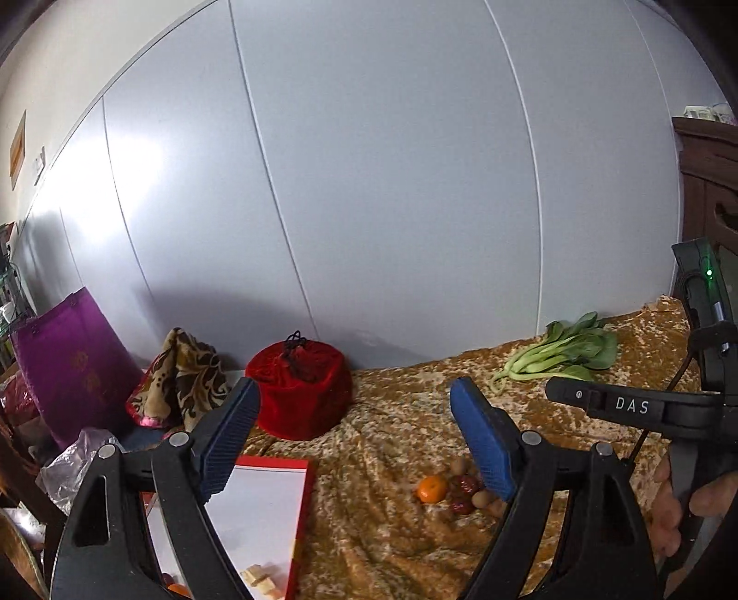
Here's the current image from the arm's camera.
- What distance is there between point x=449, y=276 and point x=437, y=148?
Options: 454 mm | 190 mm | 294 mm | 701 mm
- 190 mm
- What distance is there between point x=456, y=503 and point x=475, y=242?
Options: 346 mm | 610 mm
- 346 mm
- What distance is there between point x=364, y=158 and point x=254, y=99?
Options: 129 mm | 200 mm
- 200 mm
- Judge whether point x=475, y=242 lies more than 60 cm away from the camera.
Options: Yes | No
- No
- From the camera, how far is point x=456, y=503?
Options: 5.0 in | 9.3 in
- 9.3 in
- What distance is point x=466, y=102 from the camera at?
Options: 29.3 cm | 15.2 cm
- 29.3 cm
